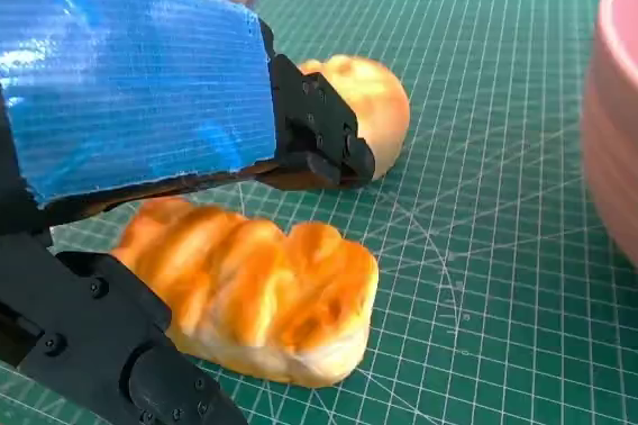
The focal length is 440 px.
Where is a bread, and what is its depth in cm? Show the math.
Location: (370, 87)
Endpoints: (336, 55), (400, 150)
Size in the image = sqrt((400 - 336)**2 + (150 - 55)**2) = 115 px
True size ~ 6.2 cm
Distance = focal length * true size / size in the image = 440 * 6.2 / 115 = 23.7 cm
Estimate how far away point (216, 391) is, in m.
0.101
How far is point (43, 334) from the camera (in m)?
0.072
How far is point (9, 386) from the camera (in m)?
0.189
